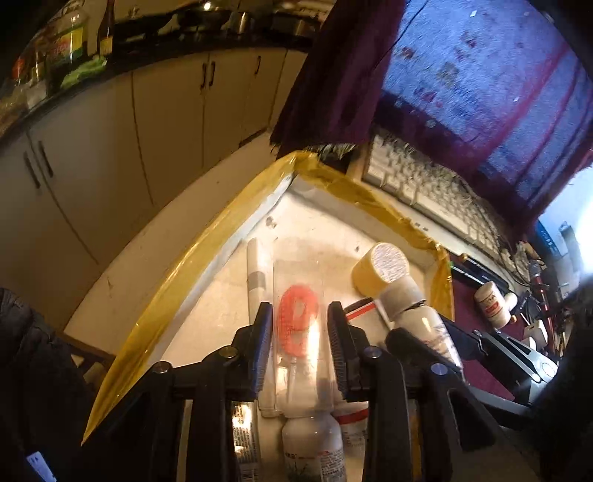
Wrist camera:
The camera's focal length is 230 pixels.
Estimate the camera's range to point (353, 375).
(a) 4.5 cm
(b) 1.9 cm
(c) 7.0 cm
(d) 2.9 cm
(c) 7.0 cm
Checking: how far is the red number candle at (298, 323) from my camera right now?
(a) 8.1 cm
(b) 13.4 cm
(b) 13.4 cm
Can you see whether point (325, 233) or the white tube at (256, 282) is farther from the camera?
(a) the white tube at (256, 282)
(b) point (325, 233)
(b) point (325, 233)
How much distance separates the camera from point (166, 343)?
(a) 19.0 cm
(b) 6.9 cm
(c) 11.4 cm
(c) 11.4 cm
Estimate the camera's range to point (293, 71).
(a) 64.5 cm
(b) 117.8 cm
(b) 117.8 cm
